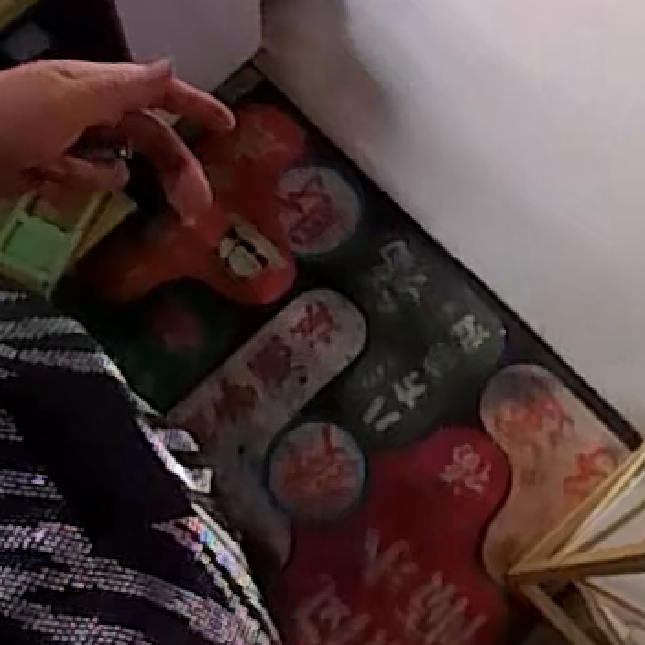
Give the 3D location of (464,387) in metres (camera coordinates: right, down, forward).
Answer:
(0.205, 0.094, 1.505)

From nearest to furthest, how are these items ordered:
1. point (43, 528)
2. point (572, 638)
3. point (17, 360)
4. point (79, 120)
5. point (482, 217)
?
1. point (43, 528)
2. point (17, 360)
3. point (79, 120)
4. point (572, 638)
5. point (482, 217)

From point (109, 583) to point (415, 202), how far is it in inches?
51.40

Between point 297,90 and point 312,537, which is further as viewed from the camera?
point 297,90

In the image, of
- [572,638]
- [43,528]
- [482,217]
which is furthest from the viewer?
[482,217]

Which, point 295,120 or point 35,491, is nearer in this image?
point 35,491

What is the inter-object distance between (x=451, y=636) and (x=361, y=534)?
18.2 centimetres

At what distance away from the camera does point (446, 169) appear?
1.563 m

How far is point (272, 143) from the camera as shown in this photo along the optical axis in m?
1.617

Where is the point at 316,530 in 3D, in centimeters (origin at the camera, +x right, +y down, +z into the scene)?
(-0.9, 29.3, 146.7)

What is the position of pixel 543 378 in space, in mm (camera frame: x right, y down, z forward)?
(321, 81, 1517)

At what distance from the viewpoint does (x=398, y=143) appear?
5.178 feet

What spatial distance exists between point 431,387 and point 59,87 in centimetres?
105.3

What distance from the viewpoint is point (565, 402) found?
4.942 feet

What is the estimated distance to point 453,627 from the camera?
1420 millimetres

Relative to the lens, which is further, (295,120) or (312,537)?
(295,120)

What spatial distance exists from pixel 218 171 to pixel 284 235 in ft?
0.488

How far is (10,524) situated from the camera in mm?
321

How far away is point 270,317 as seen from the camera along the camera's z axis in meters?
1.578

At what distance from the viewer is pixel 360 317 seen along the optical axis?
152.9cm

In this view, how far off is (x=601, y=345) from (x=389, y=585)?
0.530 metres

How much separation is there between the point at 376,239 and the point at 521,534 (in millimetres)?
480

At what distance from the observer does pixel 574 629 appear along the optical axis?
139.3 cm
